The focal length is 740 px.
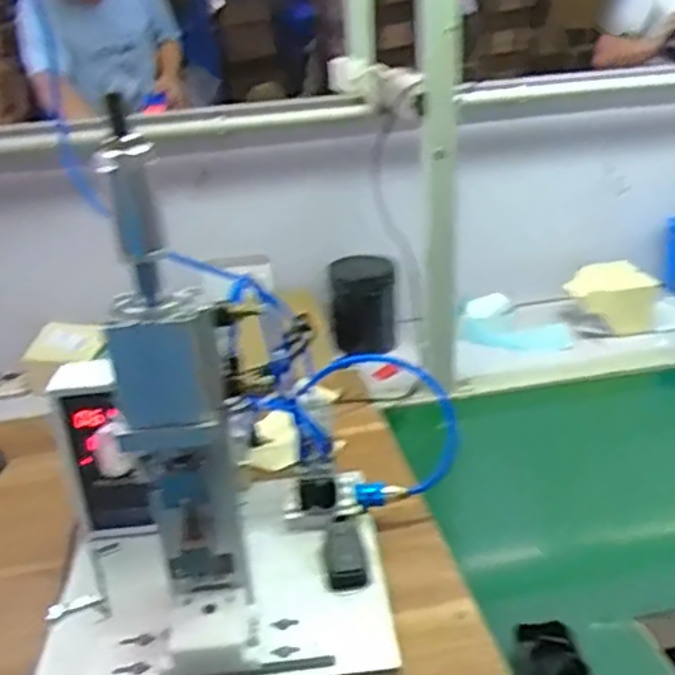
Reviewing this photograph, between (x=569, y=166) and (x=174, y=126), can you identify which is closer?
(x=174, y=126)

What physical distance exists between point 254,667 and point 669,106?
1.183 m

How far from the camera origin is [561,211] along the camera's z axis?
136.5 centimetres

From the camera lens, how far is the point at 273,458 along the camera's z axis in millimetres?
920

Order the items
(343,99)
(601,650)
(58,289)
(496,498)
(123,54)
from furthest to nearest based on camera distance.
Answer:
(123,54)
(58,289)
(343,99)
(496,498)
(601,650)

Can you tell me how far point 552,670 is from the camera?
0.631 metres

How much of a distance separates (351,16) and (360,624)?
121.3 centimetres

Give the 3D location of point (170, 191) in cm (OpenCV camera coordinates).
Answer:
(-23.6, -20.6, 104.5)

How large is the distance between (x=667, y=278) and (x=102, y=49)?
54.09 inches

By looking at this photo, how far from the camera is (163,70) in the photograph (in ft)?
7.133

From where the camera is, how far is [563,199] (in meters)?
1.354

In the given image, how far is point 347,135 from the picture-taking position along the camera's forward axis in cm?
120.6

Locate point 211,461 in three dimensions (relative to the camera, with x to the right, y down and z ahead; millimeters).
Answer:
(-94, 92, 554)

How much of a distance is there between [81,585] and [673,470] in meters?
0.799

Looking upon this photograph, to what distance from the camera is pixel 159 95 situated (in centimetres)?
202.1

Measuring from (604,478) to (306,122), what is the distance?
2.237 feet

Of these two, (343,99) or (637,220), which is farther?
(637,220)

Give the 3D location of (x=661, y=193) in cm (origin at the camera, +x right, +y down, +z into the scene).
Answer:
(60.4, -26.8, 138.8)

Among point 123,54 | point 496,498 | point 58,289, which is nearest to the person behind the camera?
point 496,498

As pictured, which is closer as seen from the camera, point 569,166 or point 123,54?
point 569,166

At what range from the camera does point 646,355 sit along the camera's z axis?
1228 millimetres

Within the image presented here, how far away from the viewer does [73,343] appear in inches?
45.17

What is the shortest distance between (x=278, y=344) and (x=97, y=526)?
266 mm
